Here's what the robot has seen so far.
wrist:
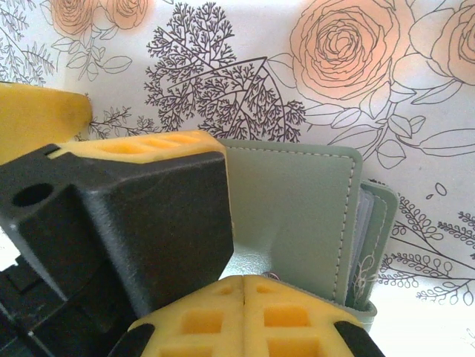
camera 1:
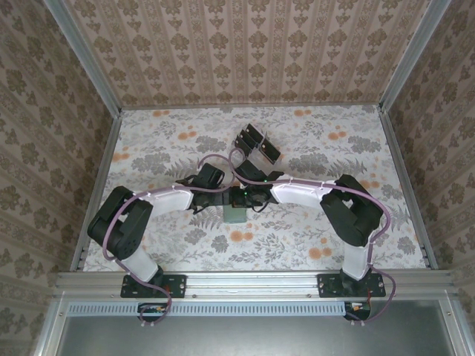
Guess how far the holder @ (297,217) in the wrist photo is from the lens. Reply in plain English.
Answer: The picture puts the holder @ (297,217) in the wrist photo at a depth of 96 millimetres.
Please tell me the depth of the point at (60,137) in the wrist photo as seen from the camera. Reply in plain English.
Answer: The point at (60,137) in the wrist photo has a depth from the camera of 152 millimetres.
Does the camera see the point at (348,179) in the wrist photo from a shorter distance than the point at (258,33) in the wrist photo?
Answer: yes
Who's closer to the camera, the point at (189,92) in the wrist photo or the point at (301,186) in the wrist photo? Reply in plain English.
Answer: In the comparison between the point at (189,92) in the wrist photo and the point at (301,186) in the wrist photo, the closer to the camera is the point at (301,186) in the wrist photo.
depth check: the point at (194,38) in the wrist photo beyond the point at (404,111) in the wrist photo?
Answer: yes
